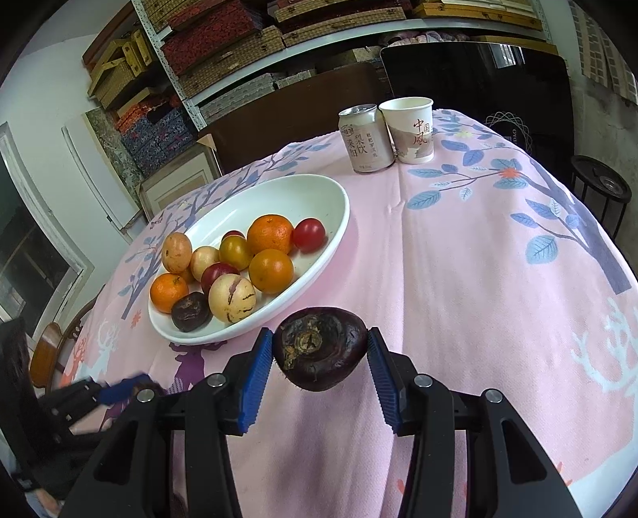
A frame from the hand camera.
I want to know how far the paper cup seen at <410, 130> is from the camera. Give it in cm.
Approximately 26.5 centimetres.
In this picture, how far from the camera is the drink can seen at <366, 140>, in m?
Depth: 0.293 metres.
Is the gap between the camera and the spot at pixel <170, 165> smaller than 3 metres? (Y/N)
Y
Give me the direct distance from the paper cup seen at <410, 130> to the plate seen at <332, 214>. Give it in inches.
It's about 6.0 inches.
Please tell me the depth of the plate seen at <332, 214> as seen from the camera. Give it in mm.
258 millimetres.
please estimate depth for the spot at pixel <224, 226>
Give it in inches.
About 13.5 inches.
